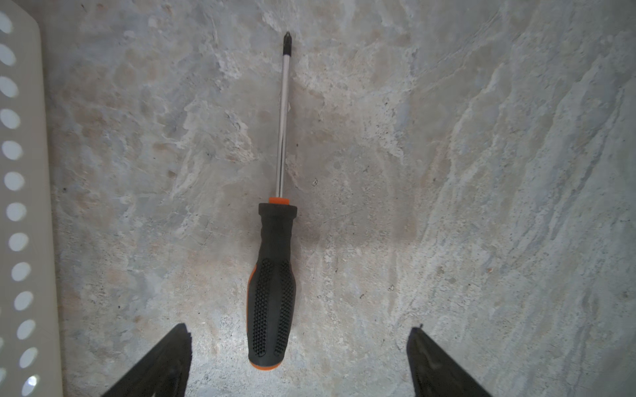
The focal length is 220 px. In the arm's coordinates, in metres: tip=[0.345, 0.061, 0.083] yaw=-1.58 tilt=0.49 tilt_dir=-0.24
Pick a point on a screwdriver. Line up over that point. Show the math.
Screwdriver: pixel (276, 275)
Where the gripper would land: (307, 281)
Gap right in the picture ≈ -0.022 m
Gap up in the picture ≈ 0.012 m
Picture right, in the arm's axes = (cos(yaw), sin(yaw)) = (cos(-1.58), sin(-1.58)) = (-0.009, -1.000)
Picture up, in the arm's axes = (-sin(yaw), cos(yaw)) = (1.000, -0.009)
Move = gap right × picture right + gap up × picture up = -0.022 × (-0.009, -1.000) + 0.012 × (1.000, -0.009) = (0.012, 0.022) m
Target = tip + move = (0.345, 0.061) + (0.012, 0.022) = (0.357, 0.083) m
Distance to move = √(0.012² + 0.022²) = 0.025 m
Lined up to begin with (within 0.02 m)? 0.025 ≥ 0.02, so no
